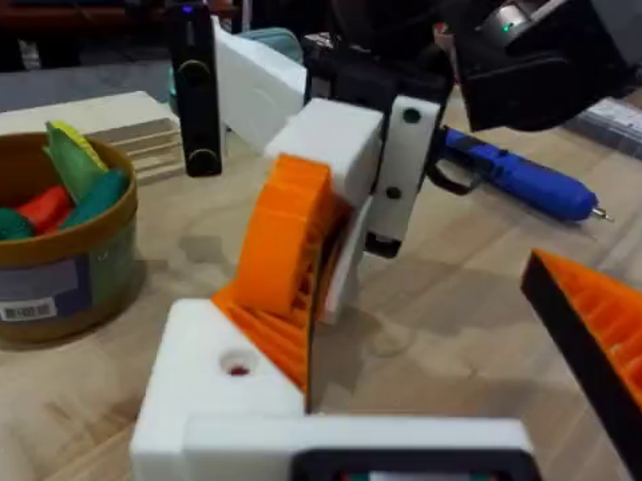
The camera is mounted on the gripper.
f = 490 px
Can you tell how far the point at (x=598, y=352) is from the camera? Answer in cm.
12.7 cm.
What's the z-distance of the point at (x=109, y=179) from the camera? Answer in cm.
32.3 cm.
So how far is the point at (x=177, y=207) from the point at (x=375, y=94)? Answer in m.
0.317 m.
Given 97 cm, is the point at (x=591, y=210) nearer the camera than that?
Yes.
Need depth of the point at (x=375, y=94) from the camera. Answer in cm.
20.8 cm.
